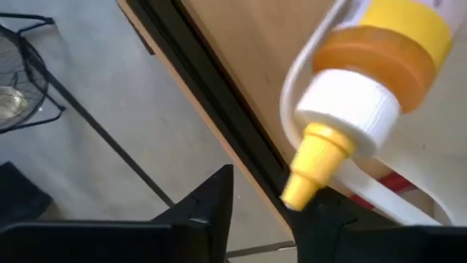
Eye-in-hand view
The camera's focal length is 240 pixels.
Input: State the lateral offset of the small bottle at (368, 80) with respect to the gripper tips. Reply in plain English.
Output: The side offset from the fingertips to the small bottle at (368, 80) works out to 0.025 m to the right.
